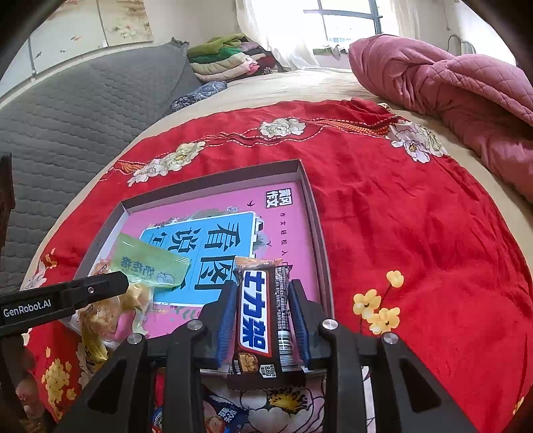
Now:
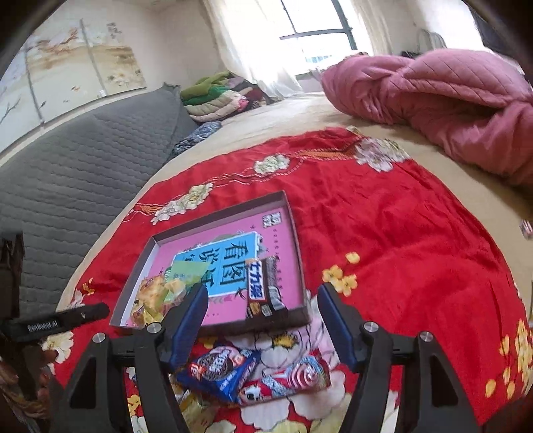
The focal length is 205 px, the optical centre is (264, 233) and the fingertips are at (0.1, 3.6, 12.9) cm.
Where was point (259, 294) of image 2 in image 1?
[258, 340]
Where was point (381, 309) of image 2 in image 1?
[430, 368]
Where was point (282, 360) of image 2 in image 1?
[280, 427]
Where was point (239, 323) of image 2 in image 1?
[216, 373]
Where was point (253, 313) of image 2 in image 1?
[243, 370]
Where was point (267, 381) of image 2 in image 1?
out of view
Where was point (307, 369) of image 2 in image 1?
out of view
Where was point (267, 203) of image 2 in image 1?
[274, 174]
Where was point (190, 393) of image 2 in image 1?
out of view
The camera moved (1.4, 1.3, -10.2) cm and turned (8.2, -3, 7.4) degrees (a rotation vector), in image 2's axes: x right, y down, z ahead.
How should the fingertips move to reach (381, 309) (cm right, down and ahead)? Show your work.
In image 1: (430, 368)
Lens distortion: too large to triangulate
Estimated depth ≈ 16.3 cm
Right of the camera ≈ 11.3 cm
Down from the camera ≈ 7.3 cm
From the fingertips = (right, down, depth) − fingertips = (11.3, 7.3, 16.3) − (0.1, 3.6, 12.9) = (11.2, 3.7, 3.4) cm
If I closed now, would that point be between the fingertips? no
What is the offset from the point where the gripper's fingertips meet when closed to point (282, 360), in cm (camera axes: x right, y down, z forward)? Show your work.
In image 1: (280, 427)
Lens distortion: too large to triangulate
Estimated depth ≈ 17.0 cm
Right of the camera ≈ 1.8 cm
Down from the camera ≈ 12.3 cm
From the fingertips = (right, down, depth) − fingertips = (1.8, 12.3, 17.0) − (0.1, 3.6, 12.9) = (1.7, 8.7, 4.1) cm
If I closed now, would that point be between the fingertips? no
